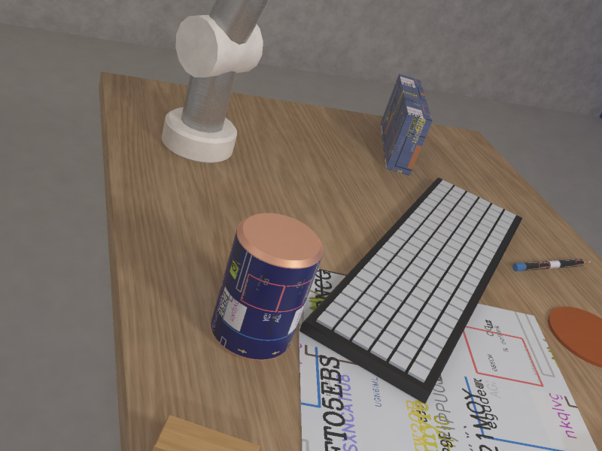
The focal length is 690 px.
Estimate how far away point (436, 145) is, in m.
1.130
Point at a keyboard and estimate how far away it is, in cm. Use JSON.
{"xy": [416, 289], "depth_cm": 72.6}
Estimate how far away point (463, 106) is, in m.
3.557
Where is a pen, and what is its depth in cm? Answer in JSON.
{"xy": [548, 264], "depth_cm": 87.5}
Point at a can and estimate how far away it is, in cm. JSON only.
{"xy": [266, 286], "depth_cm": 54.9}
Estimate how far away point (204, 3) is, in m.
2.994
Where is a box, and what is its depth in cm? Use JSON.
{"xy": [405, 125], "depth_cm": 96.1}
